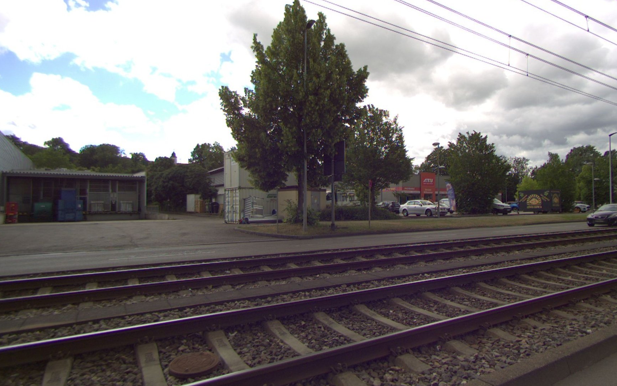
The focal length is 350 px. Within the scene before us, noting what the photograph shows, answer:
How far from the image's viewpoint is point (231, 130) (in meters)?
17.6

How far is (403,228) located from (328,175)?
5338 millimetres

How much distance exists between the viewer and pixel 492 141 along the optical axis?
108 ft

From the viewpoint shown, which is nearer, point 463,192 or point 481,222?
point 481,222

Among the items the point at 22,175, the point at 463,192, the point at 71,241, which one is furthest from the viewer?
the point at 22,175

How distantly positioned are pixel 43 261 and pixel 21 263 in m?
0.46

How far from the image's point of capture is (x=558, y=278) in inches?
252

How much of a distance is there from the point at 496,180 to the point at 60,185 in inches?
2082

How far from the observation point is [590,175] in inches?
2005

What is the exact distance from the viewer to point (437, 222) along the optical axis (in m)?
22.9

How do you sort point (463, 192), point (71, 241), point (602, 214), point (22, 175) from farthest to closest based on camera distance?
point (22, 175) → point (463, 192) → point (602, 214) → point (71, 241)

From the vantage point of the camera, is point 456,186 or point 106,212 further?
point 106,212

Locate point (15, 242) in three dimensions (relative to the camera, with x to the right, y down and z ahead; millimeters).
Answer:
(-11532, 1893, 14158)

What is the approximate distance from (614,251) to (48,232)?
23.0 metres

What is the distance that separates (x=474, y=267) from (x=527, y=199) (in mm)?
40270

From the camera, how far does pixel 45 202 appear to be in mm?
43091

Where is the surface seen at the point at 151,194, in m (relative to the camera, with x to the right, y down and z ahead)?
(-26.98, 0.27, 61.36)

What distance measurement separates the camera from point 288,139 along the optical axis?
16758mm

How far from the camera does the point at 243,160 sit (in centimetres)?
1835

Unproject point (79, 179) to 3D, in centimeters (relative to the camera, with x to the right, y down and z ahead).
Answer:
(-3386, -197, 5297)

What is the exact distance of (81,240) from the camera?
15.0 metres

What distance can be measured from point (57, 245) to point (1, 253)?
195 cm

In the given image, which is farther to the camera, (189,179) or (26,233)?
(189,179)
